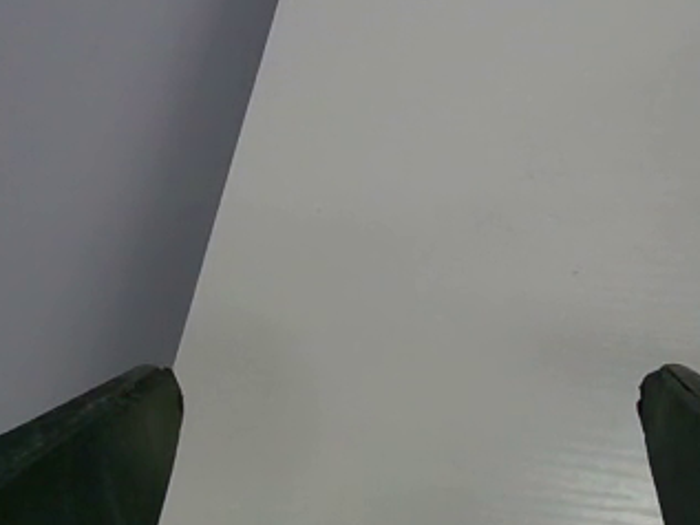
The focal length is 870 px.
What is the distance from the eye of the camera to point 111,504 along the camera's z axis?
0.12 m

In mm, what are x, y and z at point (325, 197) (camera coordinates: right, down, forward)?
(-9, -26, 348)

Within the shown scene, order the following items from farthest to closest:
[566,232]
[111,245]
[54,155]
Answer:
1. [111,245]
2. [54,155]
3. [566,232]

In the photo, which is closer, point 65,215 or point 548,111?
point 548,111

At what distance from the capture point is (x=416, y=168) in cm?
33.3

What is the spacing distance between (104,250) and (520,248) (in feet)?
0.56

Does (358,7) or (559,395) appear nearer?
(559,395)

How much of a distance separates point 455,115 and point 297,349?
0.11 meters

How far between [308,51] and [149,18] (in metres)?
0.07

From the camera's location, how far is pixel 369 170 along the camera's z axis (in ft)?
1.12

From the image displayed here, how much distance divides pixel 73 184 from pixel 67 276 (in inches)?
1.42

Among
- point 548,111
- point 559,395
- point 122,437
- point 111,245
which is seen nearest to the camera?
point 122,437

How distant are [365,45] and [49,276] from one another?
15.8 cm

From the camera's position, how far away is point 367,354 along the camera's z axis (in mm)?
312

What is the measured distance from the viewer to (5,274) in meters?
0.32

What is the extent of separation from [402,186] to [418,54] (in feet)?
0.20

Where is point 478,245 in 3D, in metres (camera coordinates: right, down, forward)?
(0.046, -0.006, 0.308)

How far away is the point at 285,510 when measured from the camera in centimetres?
30.3

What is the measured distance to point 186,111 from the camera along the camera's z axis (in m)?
0.40

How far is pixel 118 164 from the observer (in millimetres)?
366

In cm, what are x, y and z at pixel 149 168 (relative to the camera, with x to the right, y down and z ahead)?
(-8.5, -4.0, 37.9)

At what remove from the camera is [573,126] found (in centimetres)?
30.9

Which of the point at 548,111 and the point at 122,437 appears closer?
the point at 122,437
